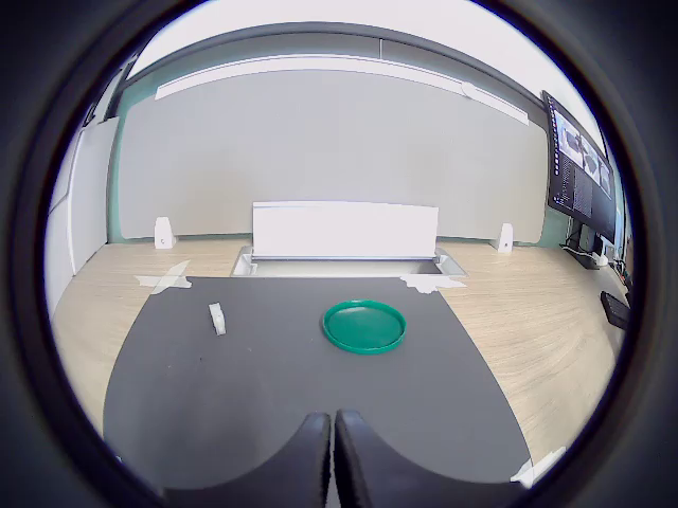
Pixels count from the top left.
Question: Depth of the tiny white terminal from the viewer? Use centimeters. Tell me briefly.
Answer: The tiny white terminal sits 26.9 centimetres from the camera.

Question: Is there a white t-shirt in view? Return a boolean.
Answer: false

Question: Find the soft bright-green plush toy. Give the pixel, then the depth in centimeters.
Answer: I can't see the soft bright-green plush toy here.

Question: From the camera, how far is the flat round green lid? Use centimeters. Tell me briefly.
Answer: The z-distance from the camera to the flat round green lid is 30.7 centimetres.

